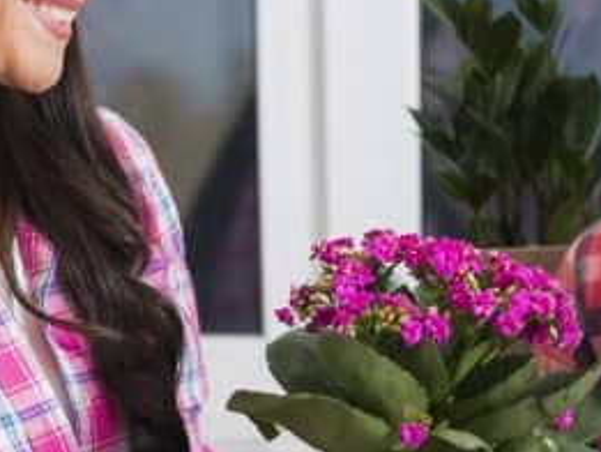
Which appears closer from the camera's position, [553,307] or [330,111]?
[553,307]

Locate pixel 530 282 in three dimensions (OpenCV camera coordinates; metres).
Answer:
(0.14, 0.03, 1.29)

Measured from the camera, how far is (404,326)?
1225 mm

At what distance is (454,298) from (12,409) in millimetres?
407

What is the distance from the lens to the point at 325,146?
2155 mm

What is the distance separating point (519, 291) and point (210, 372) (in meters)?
0.97

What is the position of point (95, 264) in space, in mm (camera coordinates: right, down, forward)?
(-156, 29, 1596)

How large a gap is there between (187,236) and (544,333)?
1.04m

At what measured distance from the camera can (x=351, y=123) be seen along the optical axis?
2.15m

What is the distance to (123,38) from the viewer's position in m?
2.34

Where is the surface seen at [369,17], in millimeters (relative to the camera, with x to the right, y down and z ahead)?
(71, -214, 2151)

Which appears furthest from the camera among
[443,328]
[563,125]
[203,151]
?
[203,151]

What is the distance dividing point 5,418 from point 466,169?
0.59m

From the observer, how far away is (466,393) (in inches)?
50.2

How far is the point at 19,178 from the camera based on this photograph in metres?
1.61

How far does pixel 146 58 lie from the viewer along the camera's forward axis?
2.33 metres

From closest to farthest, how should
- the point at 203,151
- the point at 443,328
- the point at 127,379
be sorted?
the point at 443,328, the point at 127,379, the point at 203,151

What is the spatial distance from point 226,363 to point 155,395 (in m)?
0.62

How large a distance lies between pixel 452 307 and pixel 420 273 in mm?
32

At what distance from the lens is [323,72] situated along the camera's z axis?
2.16 metres

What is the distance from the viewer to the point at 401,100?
214 centimetres

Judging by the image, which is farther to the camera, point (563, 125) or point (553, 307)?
point (563, 125)

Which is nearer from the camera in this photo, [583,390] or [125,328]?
[583,390]
